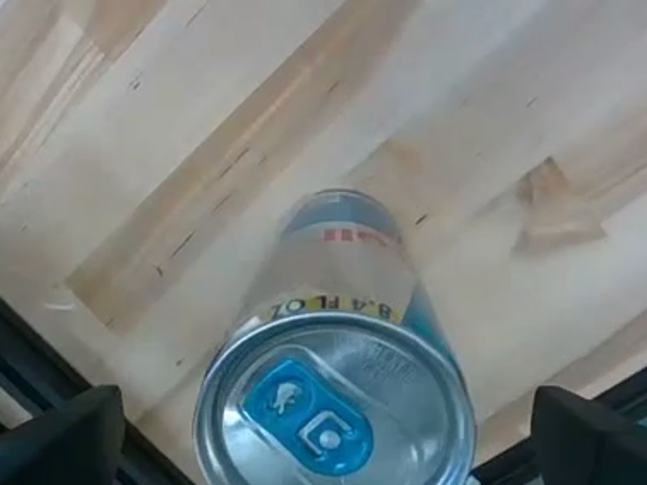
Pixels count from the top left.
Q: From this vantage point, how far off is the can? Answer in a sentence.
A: From where the picture was taken, the can is about 0.095 meters away.
